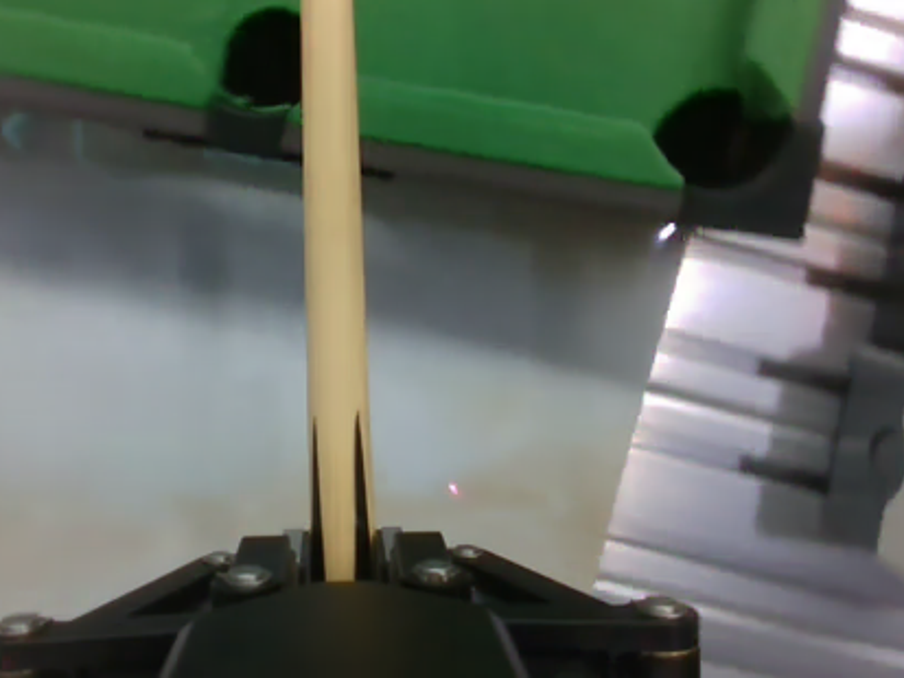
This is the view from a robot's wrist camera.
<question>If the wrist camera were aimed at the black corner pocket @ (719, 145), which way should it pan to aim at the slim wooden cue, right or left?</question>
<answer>left</answer>
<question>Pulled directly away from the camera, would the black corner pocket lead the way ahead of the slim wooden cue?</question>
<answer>yes</answer>
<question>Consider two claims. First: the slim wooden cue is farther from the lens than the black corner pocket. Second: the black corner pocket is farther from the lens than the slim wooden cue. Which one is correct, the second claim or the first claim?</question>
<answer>the second claim</answer>
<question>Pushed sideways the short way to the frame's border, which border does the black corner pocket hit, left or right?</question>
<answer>right</answer>
